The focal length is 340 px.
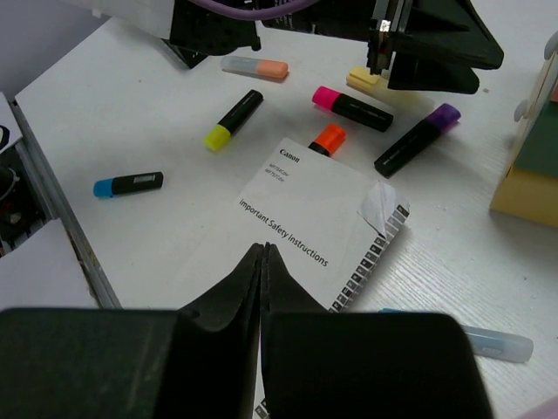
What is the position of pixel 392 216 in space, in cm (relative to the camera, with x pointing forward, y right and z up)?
(31.2, 10.4, -0.2)

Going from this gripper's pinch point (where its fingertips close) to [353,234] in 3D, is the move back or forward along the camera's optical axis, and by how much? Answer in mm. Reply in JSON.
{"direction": "forward", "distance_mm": 176}

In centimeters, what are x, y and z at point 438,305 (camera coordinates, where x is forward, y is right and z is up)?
(30.7, 14.5, -8.3)

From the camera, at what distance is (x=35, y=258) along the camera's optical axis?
18.74 inches

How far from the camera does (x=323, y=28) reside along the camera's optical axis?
308 millimetres

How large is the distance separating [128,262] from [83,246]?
0.09 meters

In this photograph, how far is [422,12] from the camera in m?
0.25

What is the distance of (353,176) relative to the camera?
1.150 ft

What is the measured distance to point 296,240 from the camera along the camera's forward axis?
0.35 metres

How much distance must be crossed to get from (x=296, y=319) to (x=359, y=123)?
415 millimetres

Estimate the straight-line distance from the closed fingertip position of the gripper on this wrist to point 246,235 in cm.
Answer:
23.6

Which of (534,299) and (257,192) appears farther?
(257,192)

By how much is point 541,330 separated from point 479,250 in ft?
0.26

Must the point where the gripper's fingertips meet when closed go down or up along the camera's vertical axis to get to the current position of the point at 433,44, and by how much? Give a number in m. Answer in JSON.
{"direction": "up", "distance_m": 0.145}

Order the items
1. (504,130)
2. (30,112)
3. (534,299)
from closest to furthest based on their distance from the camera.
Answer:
(534,299)
(504,130)
(30,112)

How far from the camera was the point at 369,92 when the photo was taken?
0.43m

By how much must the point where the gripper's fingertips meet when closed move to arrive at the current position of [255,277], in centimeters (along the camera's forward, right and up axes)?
(-4.5, -0.1, -0.3)

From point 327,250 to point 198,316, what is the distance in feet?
0.89

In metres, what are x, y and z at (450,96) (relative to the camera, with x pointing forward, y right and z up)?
(0.396, 0.200, 0.138)

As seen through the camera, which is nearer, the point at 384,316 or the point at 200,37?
the point at 384,316

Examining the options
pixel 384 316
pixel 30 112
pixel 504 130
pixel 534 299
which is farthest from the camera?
pixel 30 112

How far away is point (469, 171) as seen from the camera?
1.154 feet

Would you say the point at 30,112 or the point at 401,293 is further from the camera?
the point at 30,112

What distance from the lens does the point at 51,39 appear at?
2.345ft

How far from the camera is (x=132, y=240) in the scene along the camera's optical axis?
17.55 inches

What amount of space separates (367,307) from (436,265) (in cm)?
7.7

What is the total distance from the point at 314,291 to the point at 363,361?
30.1cm
